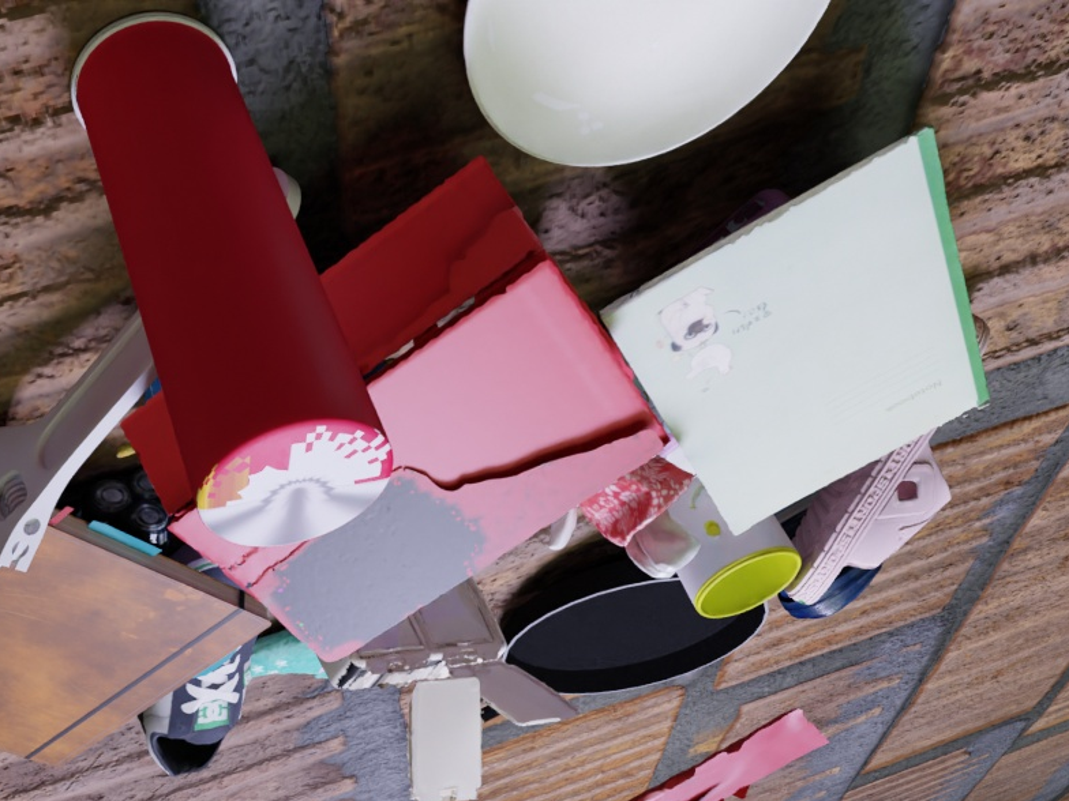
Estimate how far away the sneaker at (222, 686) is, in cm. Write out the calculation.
Edges: (214, 564), (174, 776)
Physical size across the line of sight: about 14.7 cm
Apparent size = sqrt((214 - 174)^2 + (776 - 564)^2) = 216 px
Focal length: about 1250 px
Distance from the camera = focal length * physical size / apparent size = 1250 * 14.7 / 216 = 85.1 cm
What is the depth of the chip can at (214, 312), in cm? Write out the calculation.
Edges: (150, 13), (312, 538)
Physical size across the line of sight: about 20.6 cm
Apparent size = sqrt((312 - 150)^2 + (538 - 13)^2) = 549 px
Distance from the camera = focal length * physical size / apparent size = 1250 * 20.6 / 549 = 46.9 cm
